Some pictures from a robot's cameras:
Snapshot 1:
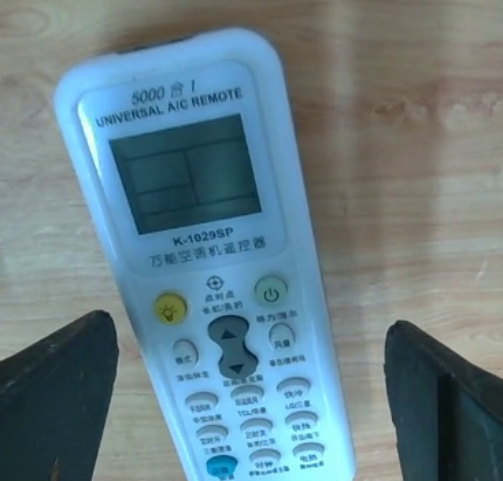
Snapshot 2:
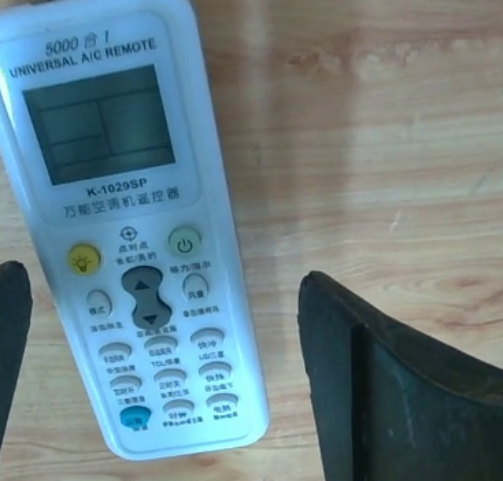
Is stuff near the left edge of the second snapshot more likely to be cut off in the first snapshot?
no
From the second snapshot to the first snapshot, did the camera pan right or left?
left
